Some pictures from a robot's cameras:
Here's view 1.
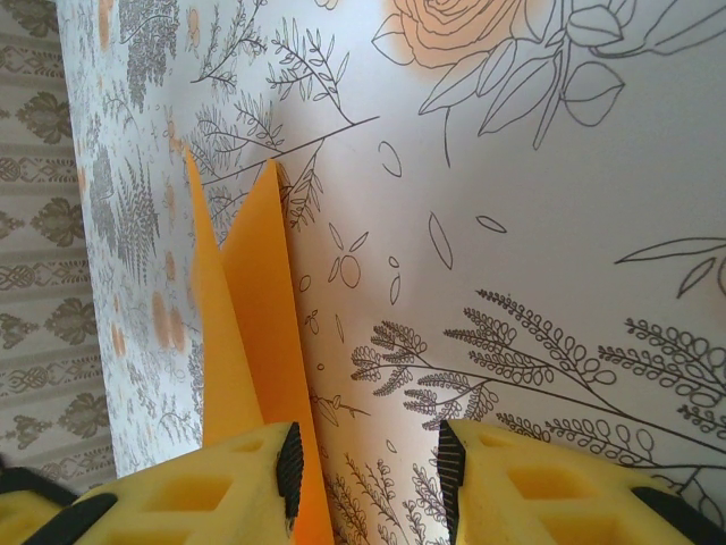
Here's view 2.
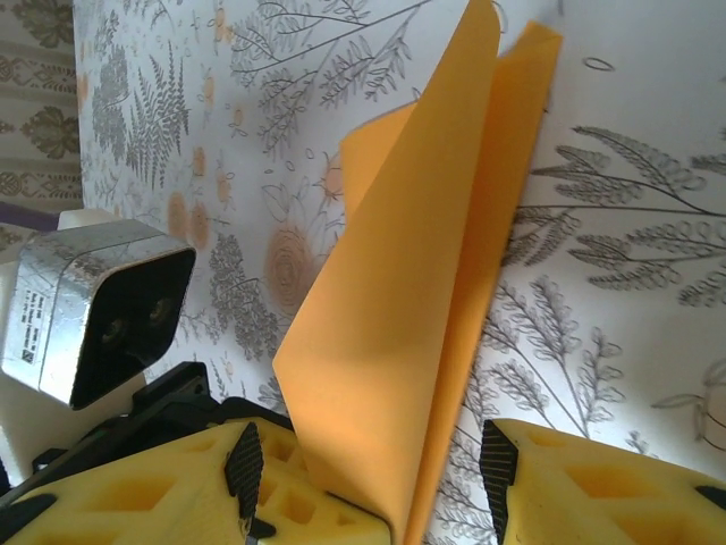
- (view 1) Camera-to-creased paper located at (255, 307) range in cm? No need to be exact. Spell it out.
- Fifteen centimetres
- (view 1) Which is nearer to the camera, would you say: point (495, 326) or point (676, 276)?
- Point (676, 276)
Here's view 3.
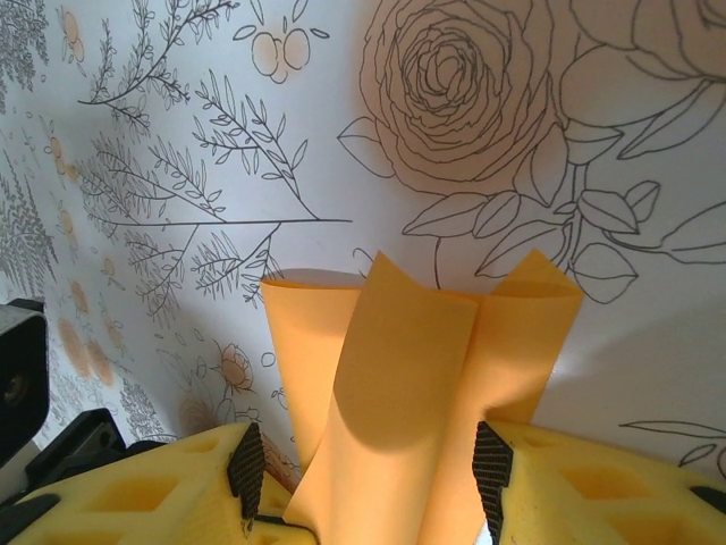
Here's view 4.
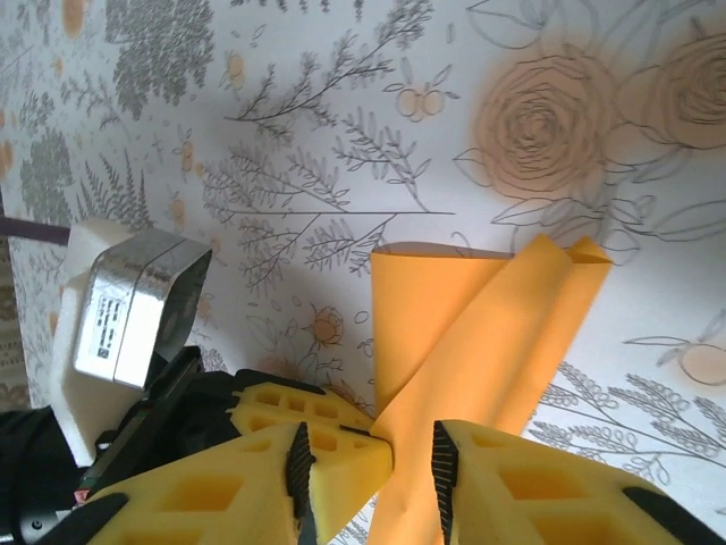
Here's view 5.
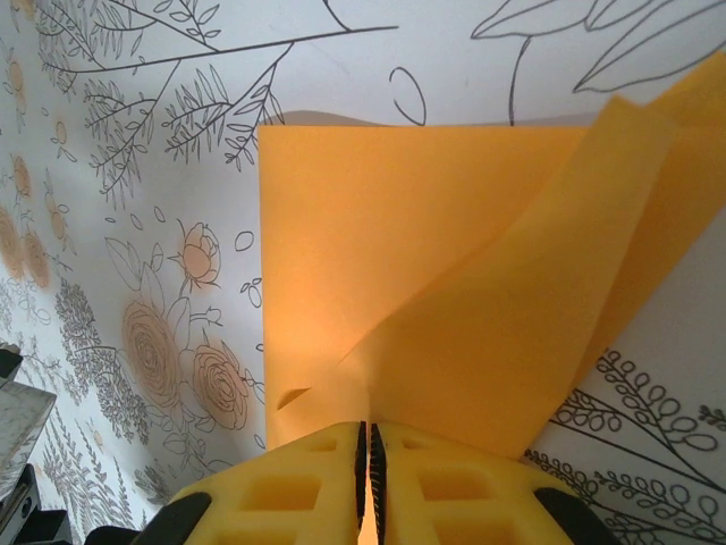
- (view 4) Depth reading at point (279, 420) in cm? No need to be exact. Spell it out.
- Seventeen centimetres
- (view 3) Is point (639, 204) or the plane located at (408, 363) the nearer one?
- Point (639, 204)
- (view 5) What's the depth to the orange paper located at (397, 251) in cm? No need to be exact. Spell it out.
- Eight centimetres
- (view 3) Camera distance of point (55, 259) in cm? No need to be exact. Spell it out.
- Twenty-four centimetres
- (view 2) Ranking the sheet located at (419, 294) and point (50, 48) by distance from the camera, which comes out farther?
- Point (50, 48)
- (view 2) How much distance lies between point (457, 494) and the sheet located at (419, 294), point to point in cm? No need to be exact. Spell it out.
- Seven centimetres
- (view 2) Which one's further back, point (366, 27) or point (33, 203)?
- Point (33, 203)
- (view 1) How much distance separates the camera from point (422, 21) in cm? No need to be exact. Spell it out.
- Nine centimetres
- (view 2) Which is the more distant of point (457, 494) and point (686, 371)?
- Point (457, 494)
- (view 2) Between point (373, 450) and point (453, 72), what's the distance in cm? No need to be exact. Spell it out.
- Ten centimetres
